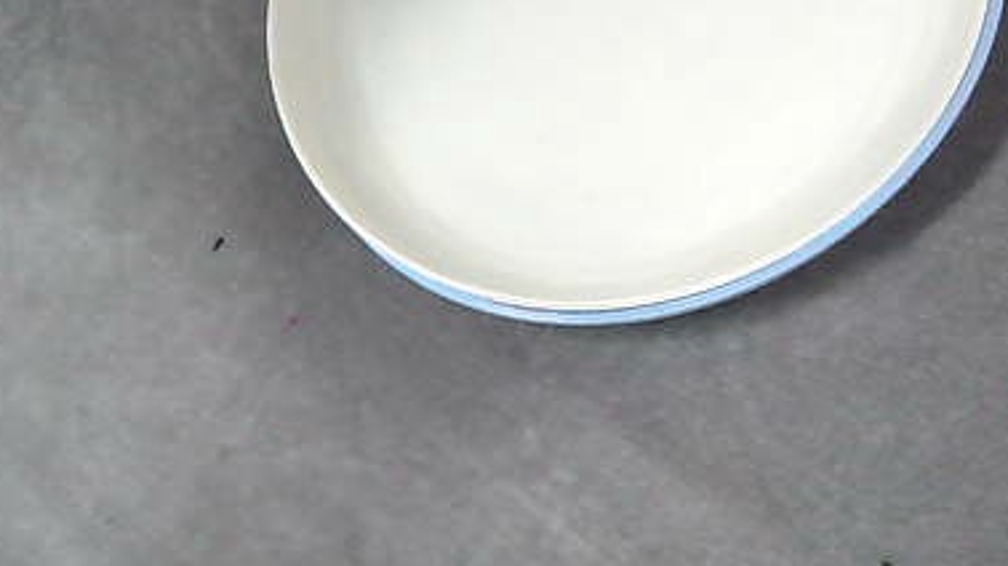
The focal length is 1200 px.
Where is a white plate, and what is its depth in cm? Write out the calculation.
Location: (598, 70)
Opposite edges: (273, 73), (977, 73)
Size in pixels = 977 − 273 = 704 px
True size ≈ 19.6 cm
Distance = focal length × true size ÷ size in pixels = 1200 × 19.6 ÷ 704 = 33.4 cm
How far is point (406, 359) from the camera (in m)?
0.367
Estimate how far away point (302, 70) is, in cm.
37.5
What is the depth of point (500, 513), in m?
0.342
